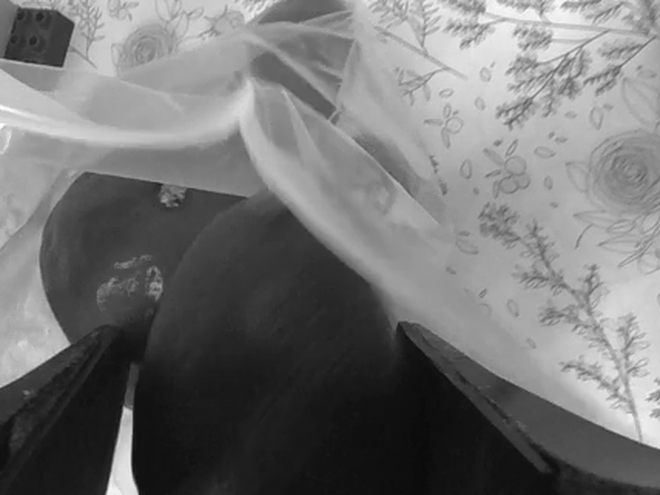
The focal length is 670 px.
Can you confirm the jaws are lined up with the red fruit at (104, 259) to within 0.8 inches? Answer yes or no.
No
